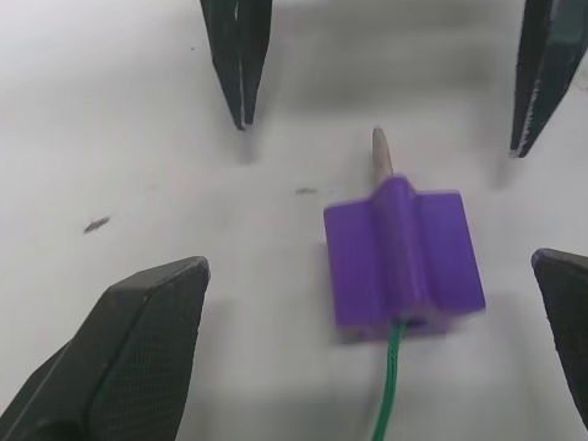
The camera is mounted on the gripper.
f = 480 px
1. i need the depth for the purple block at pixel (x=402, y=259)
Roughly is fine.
10 centimetres
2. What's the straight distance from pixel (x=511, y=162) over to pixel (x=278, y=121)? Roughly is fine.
7 centimetres
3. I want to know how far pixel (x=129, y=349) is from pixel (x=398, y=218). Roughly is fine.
6 centimetres
